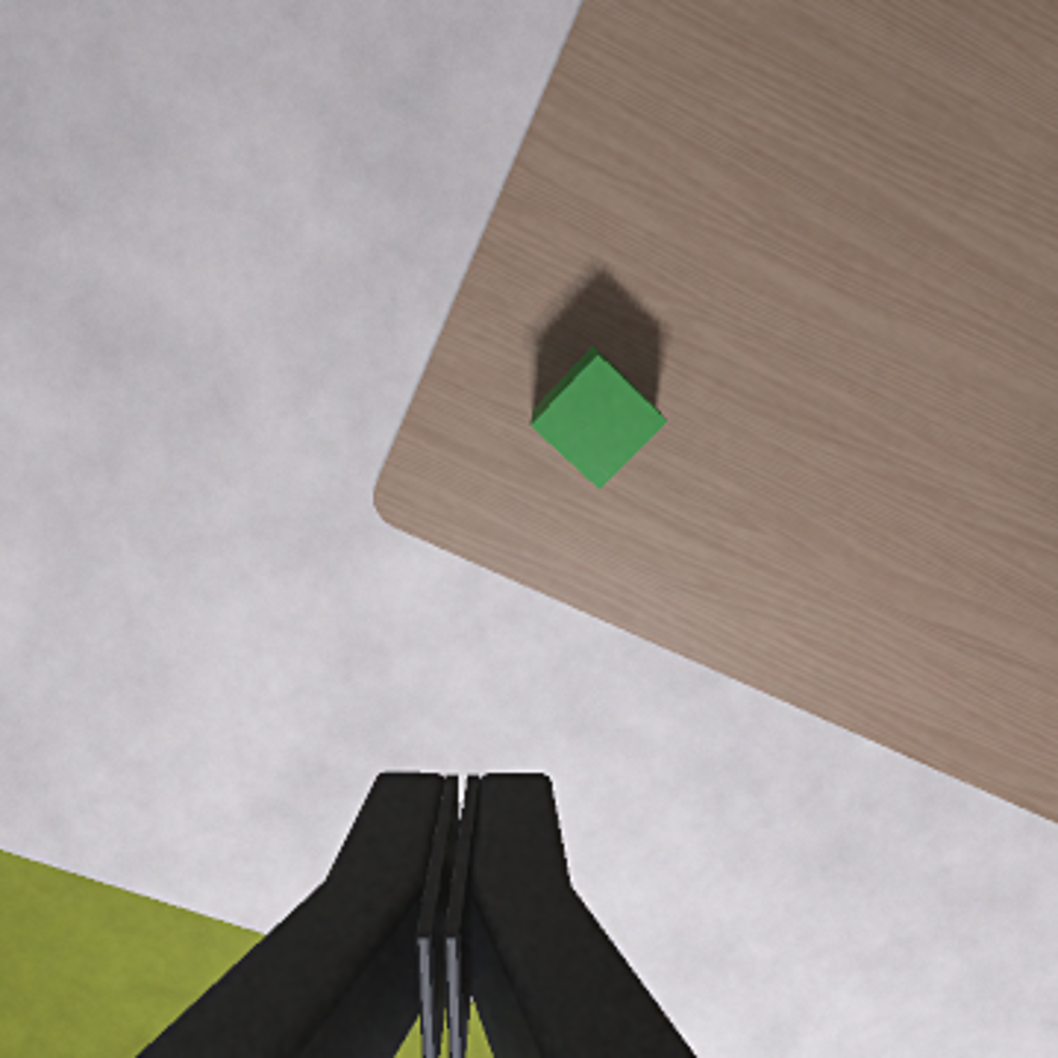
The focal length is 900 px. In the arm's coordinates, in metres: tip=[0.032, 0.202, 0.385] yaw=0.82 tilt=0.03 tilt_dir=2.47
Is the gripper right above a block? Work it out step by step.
Block: at (598, 418)
Where the gripper would land: (527, 412)
Offset right in the picture ≈ 0.031 m
Offset up in the picture ≈ 0.004 m
Picture right, in the arm's axes = (cos(yaw), sin(yaw)) = (cos(0.82), sin(0.82)) = (0.682, 0.731)
Picture up, in the arm's axes = (-sin(yaw), cos(yaw)) = (-0.731, 0.682)
Move = offset right × picture right + offset up × picture up = 0.031 × (0.682, 0.731) + 0.004 × (-0.731, 0.682) = (0.018, 0.025) m
Target = tip + move = (0.032, 0.202) + (0.018, 0.025) = (0.050, 0.227) m
Length of the move = √(0.018² + 0.025²) = 0.031 m
Lined up (within 0.02 m)? 0.031 ≥ 0.02, so no
